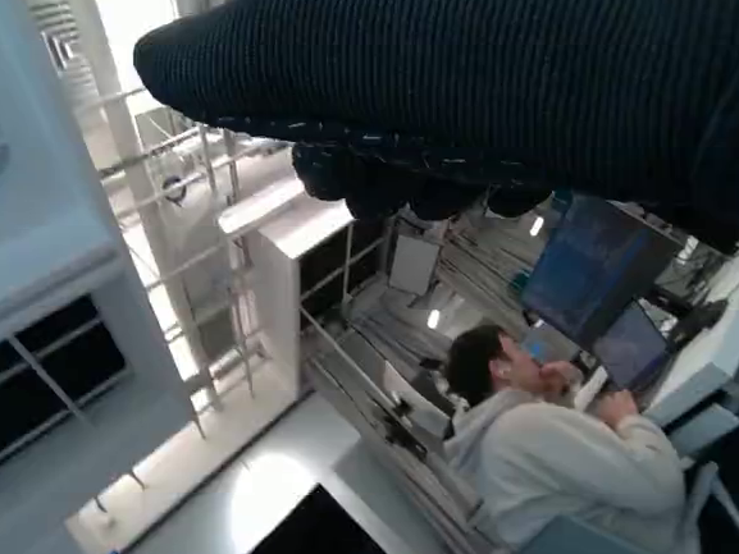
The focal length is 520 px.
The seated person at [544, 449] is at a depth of 1032 mm.
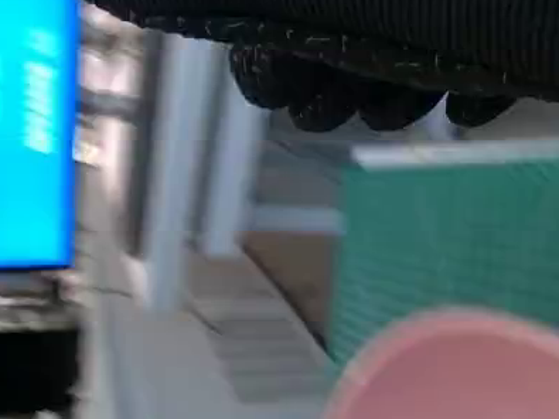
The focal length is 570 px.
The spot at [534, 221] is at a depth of 265 mm.
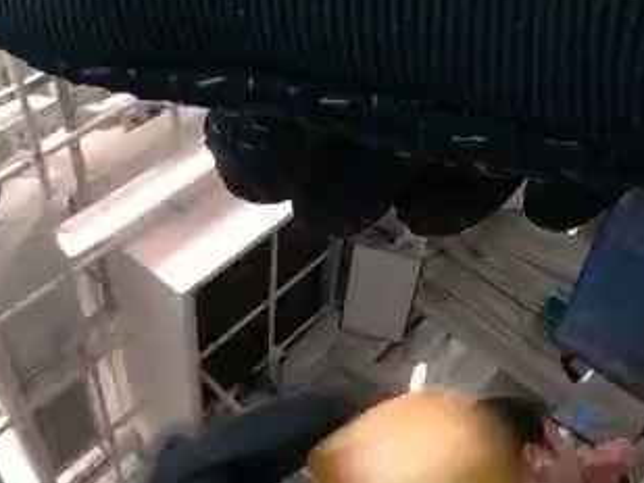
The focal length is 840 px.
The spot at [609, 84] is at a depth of 69 mm.
